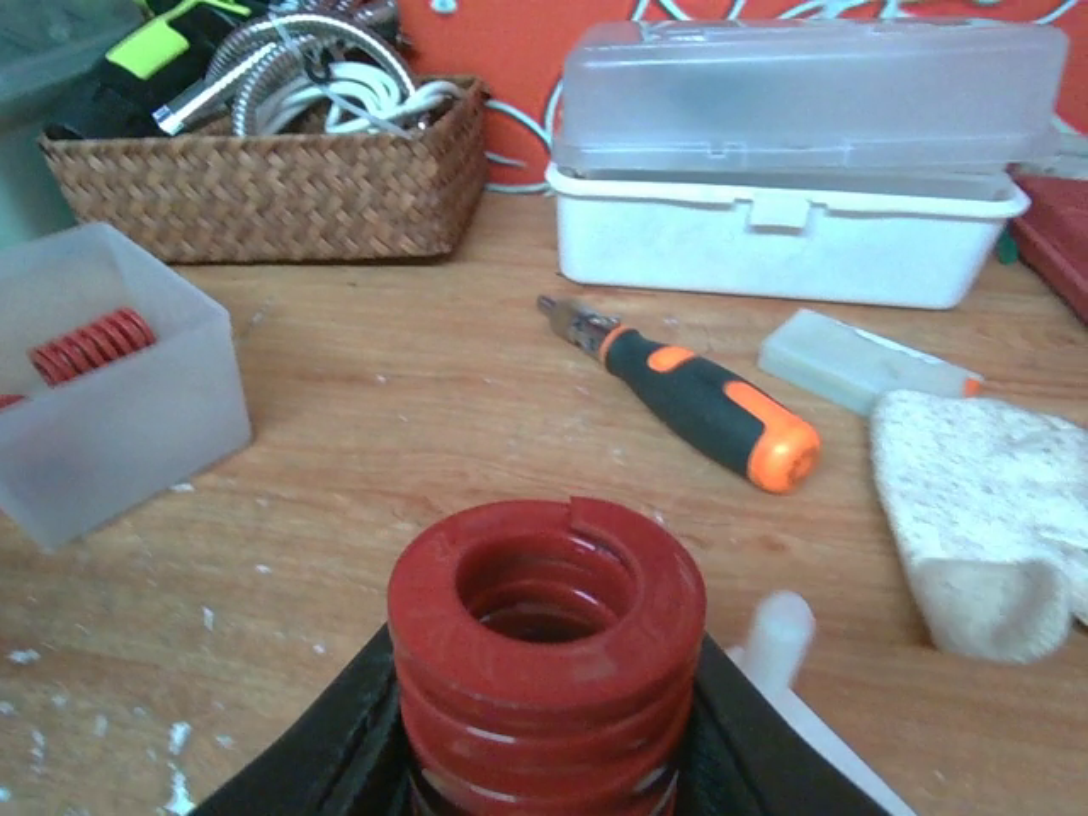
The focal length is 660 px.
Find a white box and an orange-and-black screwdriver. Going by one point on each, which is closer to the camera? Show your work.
White box: at (886, 242), depth ≈ 37.4 cm
Orange-and-black screwdriver: at (711, 407), depth ≈ 28.7 cm
Comparison: 28.7 < 37.4
Answer: orange-and-black screwdriver
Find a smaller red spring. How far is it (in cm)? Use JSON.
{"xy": [123, 332], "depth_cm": 35.0}
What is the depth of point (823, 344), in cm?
34.6
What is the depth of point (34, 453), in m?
0.24
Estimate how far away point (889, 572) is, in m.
0.26
